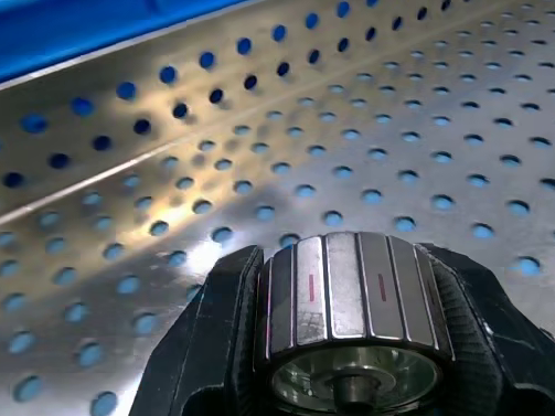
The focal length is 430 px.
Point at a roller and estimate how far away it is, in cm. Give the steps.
Location: (347, 315)
Opposite edges: (258, 325), (445, 325)
Span in the image = 445 - 258 = 187 px
True span: about 3.3 cm
Depth = focal length * true span / span in the image = 430 * 3.3 / 187 = 7.6 cm
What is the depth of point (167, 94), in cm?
15.2
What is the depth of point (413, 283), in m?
0.078
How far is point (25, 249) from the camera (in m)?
0.135
